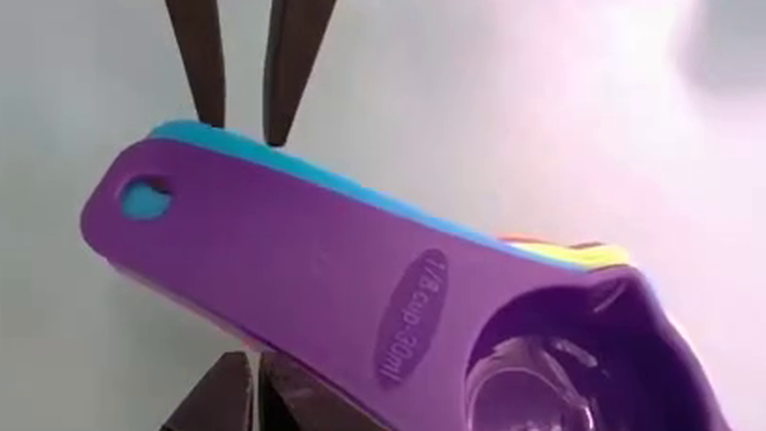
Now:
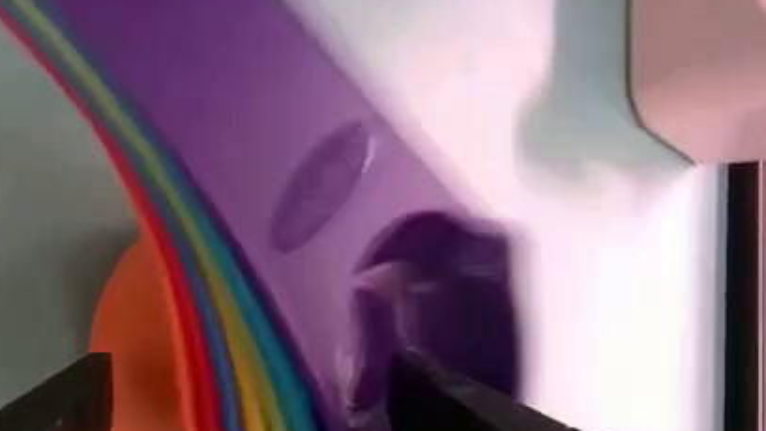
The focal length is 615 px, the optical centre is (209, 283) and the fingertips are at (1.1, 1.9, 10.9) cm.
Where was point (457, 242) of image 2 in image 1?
[579, 293]
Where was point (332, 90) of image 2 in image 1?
[400, 235]
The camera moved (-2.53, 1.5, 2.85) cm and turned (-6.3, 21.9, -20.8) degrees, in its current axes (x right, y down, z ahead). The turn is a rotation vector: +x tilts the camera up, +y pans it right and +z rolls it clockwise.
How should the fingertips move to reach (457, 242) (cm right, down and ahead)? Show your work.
In image 1: (579, 293)
Lens distortion: small
With the camera's turn undone = (579, 293) rotated by (6.3, -21.9, 20.8) degrees = (299, 303)
Parallax in x = 299 - 457 = -158 px
Pixels from centre = 299 - 209 = 90 px
Depth = (focal length * move right - pixels from centre * move ahead) / parallax = (615 * (-2.53) - 90 * 2.85) / (-158) = (-1555.95 - 256.5) / (-158) = -1812.45 / (-158) = 11.5 cm
Right of the camera = (x - centre x) * depth / focal length = (457 - 209) * 11.5 / 615 = 4.6 cm
Down from the camera = (y - centre y) * depth / focal length = (242 - 283) * 11.5 / 615 = -0.8 cm
From the fingertips = (right, down, depth) - fingertips = (4.6, -0.8, 11.5) - (1.1, 1.9, 10.9) = (3.5, -2.7, 0.6) cm
Would the fingertips close on that exact spot? no
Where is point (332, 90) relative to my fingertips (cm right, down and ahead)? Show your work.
In image 1: (400, 235)
Lens distortion: small
With the camera's turn undone = (400, 235) rotated by (6.3, -21.9, 20.8) degrees = (181, 198)
Parallax in x = 181 - 332 = -151 px
Pixels from centre = 181 - 209 = -28 px
Depth = (focal length * move right - pixels from centre * move ahead) / parallax = (615 * (-2.53) - (-28) * 2.85) / (-151) = (-1555.95 - (-79.8)) / (-151) = -1476.15 / (-151) = 9.8 cm
Right of the camera = (x - centre x) * depth / focal length = (332 - 209) * 9.8 / 615 = 2.0 cm
Down from the camera = (y - centre y) * depth / focal length = (90 - 283) * 9.8 / 615 = -3.1 cm
From the fingertips = (right, down, depth) - fingertips = (2.0, -3.1, 9.8) - (1.1, 1.9, 10.9) = (0.9, -5.0, -1.1) cm
Would the fingertips close on that exact spot? no
